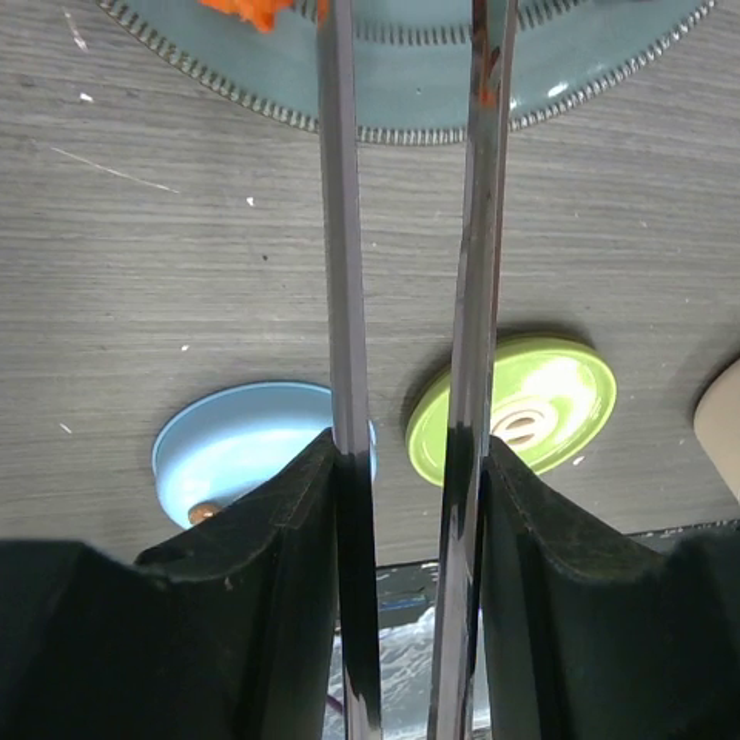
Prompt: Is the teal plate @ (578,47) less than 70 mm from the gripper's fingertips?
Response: No.

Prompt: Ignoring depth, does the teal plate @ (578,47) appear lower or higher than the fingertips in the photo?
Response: Higher.

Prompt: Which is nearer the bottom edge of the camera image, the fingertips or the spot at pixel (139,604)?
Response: The spot at pixel (139,604).

